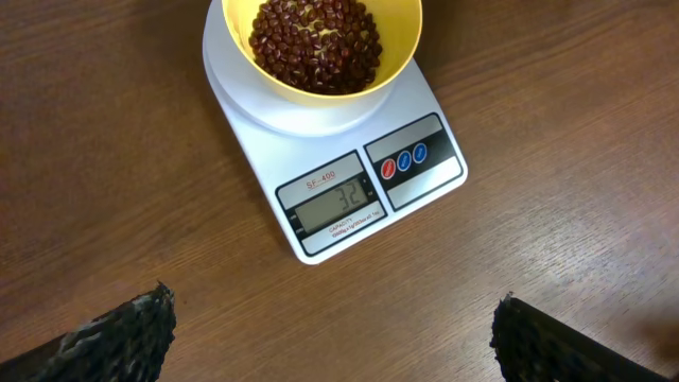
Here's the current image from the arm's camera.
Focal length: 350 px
Ignoring left-right and up-down, how far ahead of the fingers along the gripper's axis is the white square scale located at (330, 207)?
15.2 cm.
